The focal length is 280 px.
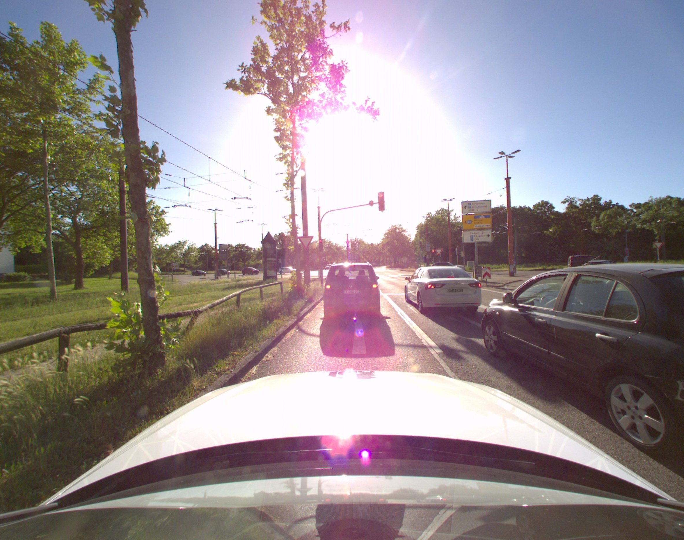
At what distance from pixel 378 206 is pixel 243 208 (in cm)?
1175

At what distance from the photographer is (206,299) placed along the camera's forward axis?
1366 cm

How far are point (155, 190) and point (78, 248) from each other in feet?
107

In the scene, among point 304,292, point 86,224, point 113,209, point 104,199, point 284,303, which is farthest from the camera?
point 86,224

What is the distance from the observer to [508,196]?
1125 inches

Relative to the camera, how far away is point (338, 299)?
8.17 meters

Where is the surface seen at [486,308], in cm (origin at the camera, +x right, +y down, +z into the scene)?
(254, 67, 492)

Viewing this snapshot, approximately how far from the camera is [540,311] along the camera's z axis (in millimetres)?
3544

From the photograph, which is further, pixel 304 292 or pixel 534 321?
pixel 304 292

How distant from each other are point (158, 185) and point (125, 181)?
0.36m

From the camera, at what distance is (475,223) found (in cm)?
2180

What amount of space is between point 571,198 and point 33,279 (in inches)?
3826

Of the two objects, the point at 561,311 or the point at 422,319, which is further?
the point at 422,319

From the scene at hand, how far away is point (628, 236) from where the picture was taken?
5506 cm

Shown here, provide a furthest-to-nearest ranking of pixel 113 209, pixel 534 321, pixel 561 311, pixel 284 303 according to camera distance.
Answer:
pixel 113 209, pixel 284 303, pixel 534 321, pixel 561 311

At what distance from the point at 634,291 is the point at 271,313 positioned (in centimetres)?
692

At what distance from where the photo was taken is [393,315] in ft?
27.5

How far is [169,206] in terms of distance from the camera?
16917 mm

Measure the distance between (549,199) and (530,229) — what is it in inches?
503

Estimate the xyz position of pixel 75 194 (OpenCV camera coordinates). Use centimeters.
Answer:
(-2531, -705, 2724)

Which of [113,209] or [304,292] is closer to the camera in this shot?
[304,292]

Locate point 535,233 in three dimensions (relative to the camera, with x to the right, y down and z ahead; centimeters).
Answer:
(4060, -767, 5822)

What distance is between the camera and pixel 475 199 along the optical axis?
2200 centimetres
